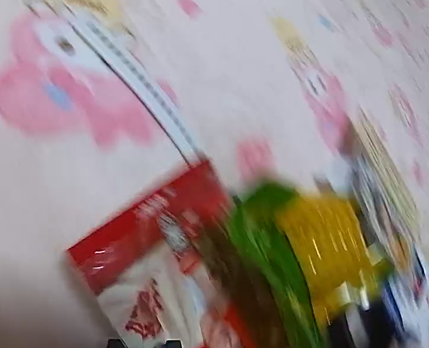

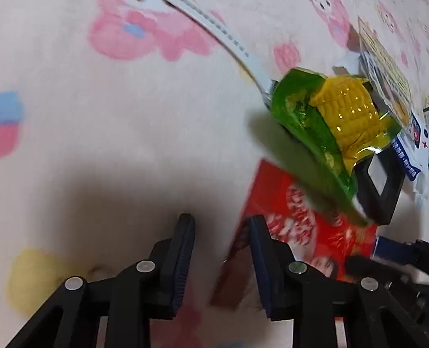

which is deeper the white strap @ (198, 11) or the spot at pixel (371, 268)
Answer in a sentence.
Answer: Of the two, the white strap @ (198, 11) and the spot at pixel (371, 268), the farther is the spot at pixel (371, 268).
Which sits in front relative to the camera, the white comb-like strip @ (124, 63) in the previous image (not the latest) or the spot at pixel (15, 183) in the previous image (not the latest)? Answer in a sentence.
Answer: Out of the white comb-like strip @ (124, 63) in the previous image (not the latest) and the spot at pixel (15, 183) in the previous image (not the latest), closest to the camera is the spot at pixel (15, 183) in the previous image (not the latest).
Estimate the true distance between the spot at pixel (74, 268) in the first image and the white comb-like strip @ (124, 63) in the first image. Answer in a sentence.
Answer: The distance separating the spot at pixel (74, 268) in the first image and the white comb-like strip @ (124, 63) in the first image is roughly 8.1 centimetres.
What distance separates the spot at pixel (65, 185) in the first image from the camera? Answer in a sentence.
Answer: The spot at pixel (65, 185) in the first image appears at a camera distance of 10.6 centimetres.
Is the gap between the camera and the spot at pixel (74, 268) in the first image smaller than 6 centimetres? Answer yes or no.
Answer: no
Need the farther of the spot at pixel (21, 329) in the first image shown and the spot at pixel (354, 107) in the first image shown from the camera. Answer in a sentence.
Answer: Of the spot at pixel (21, 329) in the first image shown and the spot at pixel (354, 107) in the first image shown, the more remote from the camera is the spot at pixel (354, 107) in the first image shown.
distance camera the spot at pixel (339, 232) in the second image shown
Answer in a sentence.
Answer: The image puts the spot at pixel (339, 232) in the second image shown at a depth of 15.3 centimetres.
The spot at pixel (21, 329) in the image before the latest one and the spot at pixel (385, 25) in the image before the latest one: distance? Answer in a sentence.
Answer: Measured point to point, the spot at pixel (21, 329) in the image before the latest one and the spot at pixel (385, 25) in the image before the latest one are 59.3 centimetres apart.
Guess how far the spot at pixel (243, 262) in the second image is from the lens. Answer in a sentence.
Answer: The distance between the lens and the spot at pixel (243, 262) in the second image is 12.3 centimetres.
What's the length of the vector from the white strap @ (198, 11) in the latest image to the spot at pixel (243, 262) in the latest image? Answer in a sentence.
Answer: The distance from the white strap @ (198, 11) in the latest image to the spot at pixel (243, 262) in the latest image is 14.4 centimetres.
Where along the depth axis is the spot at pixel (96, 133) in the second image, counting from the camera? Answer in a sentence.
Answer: From where the picture was taken, the spot at pixel (96, 133) in the second image is about 9.3 centimetres away.
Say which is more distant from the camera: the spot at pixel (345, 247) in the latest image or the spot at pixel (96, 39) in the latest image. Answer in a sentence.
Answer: In terms of distance to the camera, between the spot at pixel (345, 247) in the latest image and the spot at pixel (96, 39) in the latest image the larger belongs to the spot at pixel (345, 247) in the latest image.
